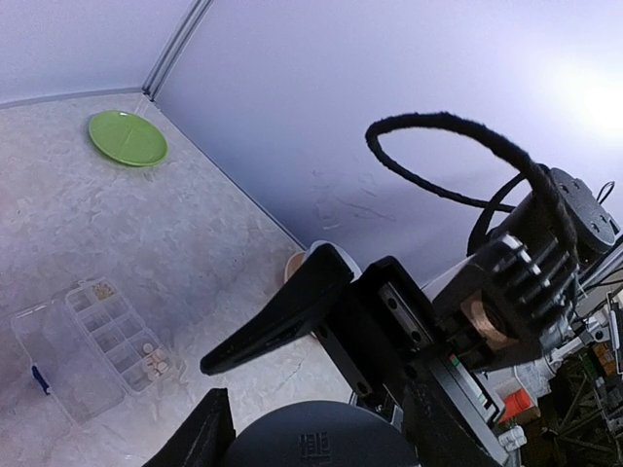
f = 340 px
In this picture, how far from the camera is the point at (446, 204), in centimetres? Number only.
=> 64
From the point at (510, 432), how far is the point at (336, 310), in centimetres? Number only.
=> 78
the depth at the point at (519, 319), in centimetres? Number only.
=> 7
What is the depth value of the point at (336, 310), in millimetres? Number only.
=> 173
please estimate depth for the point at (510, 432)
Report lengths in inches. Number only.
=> 25
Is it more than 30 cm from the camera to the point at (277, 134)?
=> Yes.
